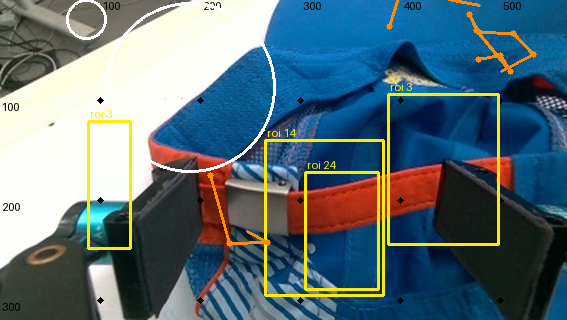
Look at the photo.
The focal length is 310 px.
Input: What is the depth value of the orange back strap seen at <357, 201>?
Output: about 9.5 cm
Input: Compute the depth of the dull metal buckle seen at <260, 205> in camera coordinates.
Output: about 9.5 cm
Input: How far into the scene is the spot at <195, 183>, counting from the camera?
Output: about 8.7 cm
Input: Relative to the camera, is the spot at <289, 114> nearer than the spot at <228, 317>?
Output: no
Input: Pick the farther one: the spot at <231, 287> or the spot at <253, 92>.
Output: the spot at <253, 92>
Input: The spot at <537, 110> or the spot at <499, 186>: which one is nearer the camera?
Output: the spot at <499, 186>
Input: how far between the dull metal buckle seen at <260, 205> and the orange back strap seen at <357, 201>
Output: about 2.9 cm
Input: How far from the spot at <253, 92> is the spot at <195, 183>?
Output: about 5.9 cm
